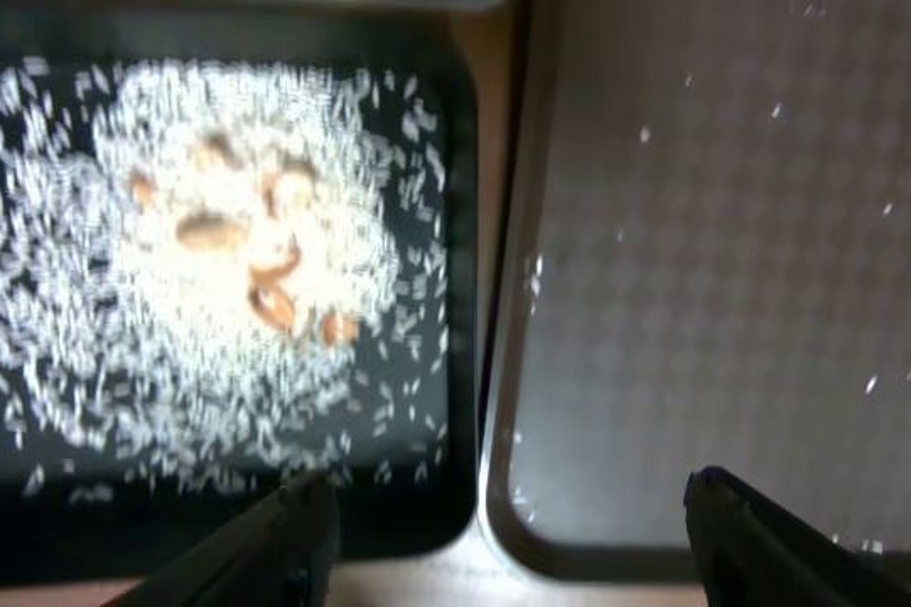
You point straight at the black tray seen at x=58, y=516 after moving 17.9 centimetres left and 9.9 centimetres down.
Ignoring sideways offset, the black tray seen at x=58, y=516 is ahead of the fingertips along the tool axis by 8.5 centimetres.
